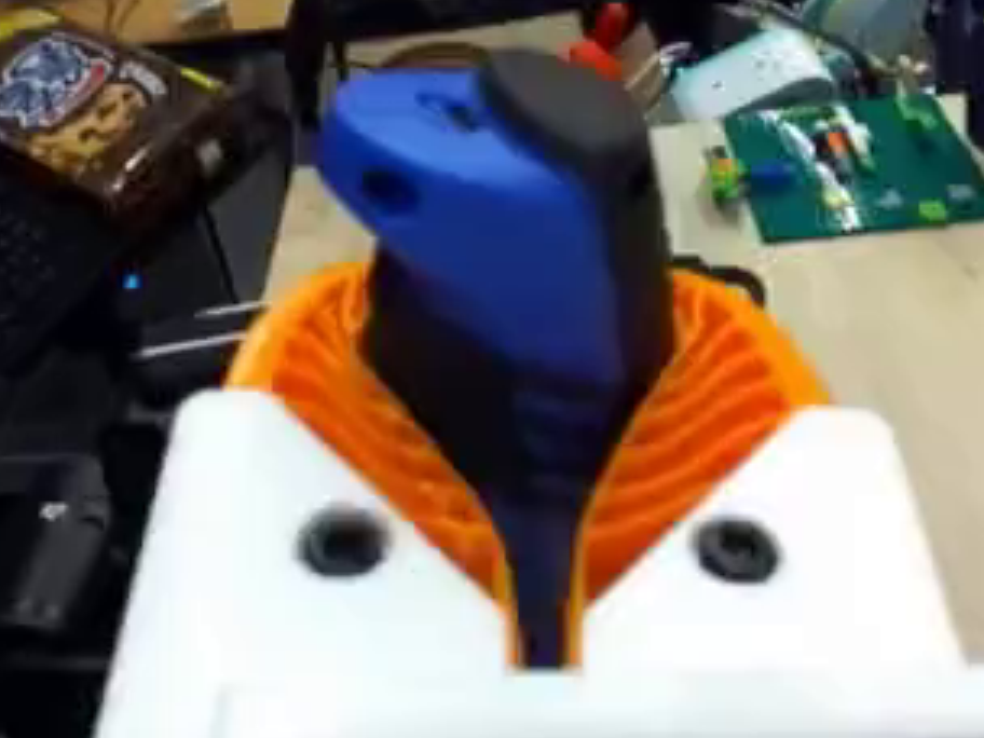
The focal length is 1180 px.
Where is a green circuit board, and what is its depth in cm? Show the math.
Location: (904, 173)
Endpoints: (747, 179), (972, 155)
Size in pixels = √((972 - 747)² + (179 - 155)²) = 226 px
Actual size ≈ 16.3 cm
Distance = focal length · actual size / size in pixels = 1180 · 16.3 / 226 = 85.1 cm
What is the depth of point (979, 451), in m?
0.634
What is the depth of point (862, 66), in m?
1.024
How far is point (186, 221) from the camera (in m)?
0.904
